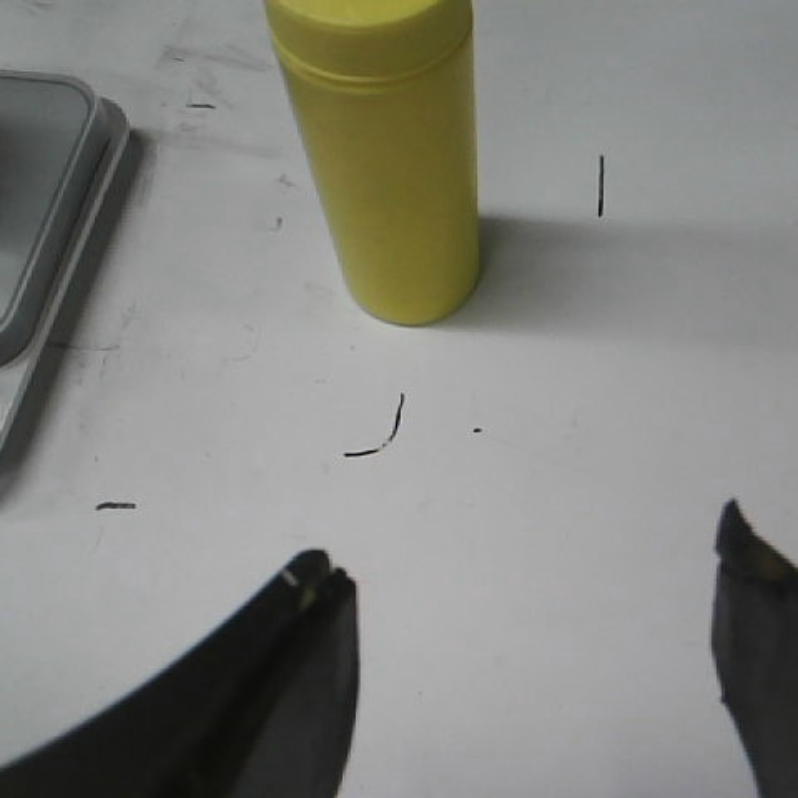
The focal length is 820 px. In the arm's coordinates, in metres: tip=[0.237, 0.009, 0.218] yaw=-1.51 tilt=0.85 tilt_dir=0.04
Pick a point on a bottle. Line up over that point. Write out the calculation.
Bottle: at (376, 70)
Where the gripper would land: (523, 737)
Offset right in the picture: about -0.041 m
Offset up in the picture: about 0.166 m
Picture right, in the arm's axes = (cos(yaw), sin(yaw)) = (cos(-1.51), sin(-1.51)) = (0.061, -0.998)
Picture up, in the arm's axes = (-sin(yaw), cos(yaw)) = (0.998, 0.061)
Move = offset right * picture right + offset up * picture up = -0.041 * (0.061, -0.998) + 0.166 * (0.998, 0.061) = (0.163, 0.051) m
Target = tip + move = (0.237, 0.009) + (0.163, 0.051) = (0.400, 0.060) m
Distance to move = sqrt(0.163^2 + 0.051^2) = 0.171 m
Lined up to begin with (within 0.02 m)? 0.171 >= 0.02, so no
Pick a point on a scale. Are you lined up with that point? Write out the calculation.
Scale: at (55, 137)
Where the gripper would land: (523, 737)
Offset right in the picture: about -0.203 m
Offset up in the picture: about 0.242 m
Picture right, in the arm's axes = (cos(yaw), sin(yaw)) = (cos(-1.51), sin(-1.51)) = (0.061, -0.998)
Picture up, in the arm's axes = (-sin(yaw), cos(yaw)) = (0.998, 0.061)
Move = offset right * picture right + offset up * picture up = -0.203 * (0.061, -0.998) + 0.242 * (0.998, 0.061) = (0.229, 0.217) m
Target = tip + move = (0.237, 0.009) + (0.229, 0.217) = (0.466, 0.226) m
Distance to move = sqrt(0.229^2 + 0.217^2) = 0.315 m
Lined up (within 0.02 m)? 0.315 >= 0.02, so no
